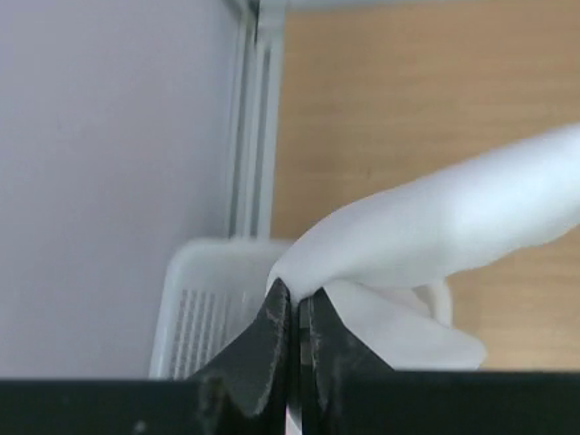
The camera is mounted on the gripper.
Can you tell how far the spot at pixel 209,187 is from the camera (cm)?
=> It's roughly 61.3 cm from the lens.
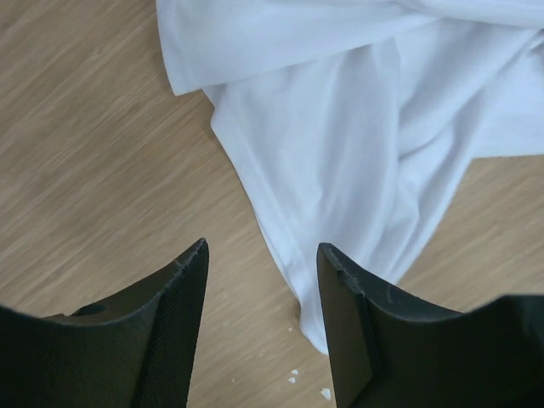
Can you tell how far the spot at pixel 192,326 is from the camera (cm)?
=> It's roughly 11.7 cm from the lens.
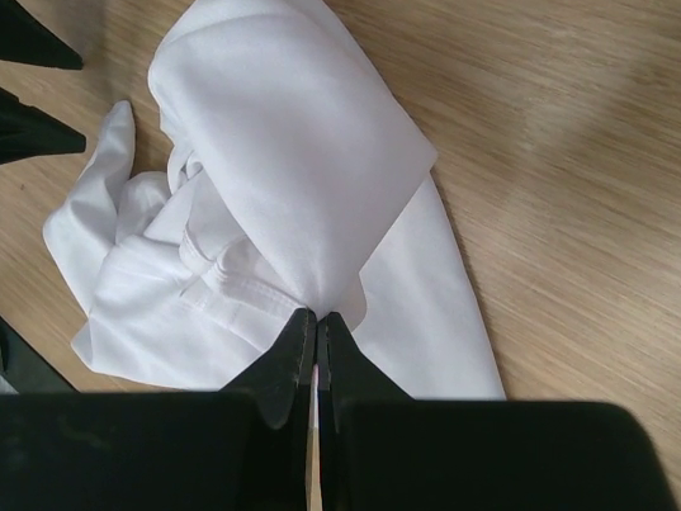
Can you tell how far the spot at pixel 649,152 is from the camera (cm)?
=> It's roughly 17.8 cm from the lens.
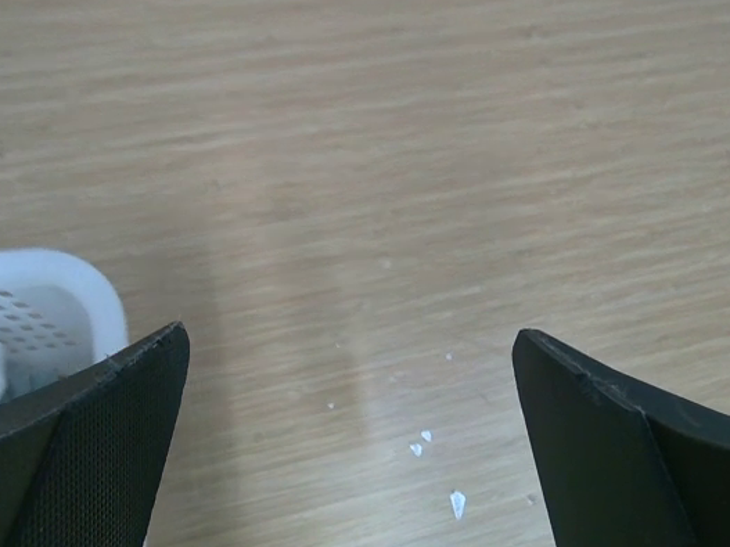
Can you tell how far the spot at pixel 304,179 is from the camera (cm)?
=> It's roughly 36.3 cm from the lens.
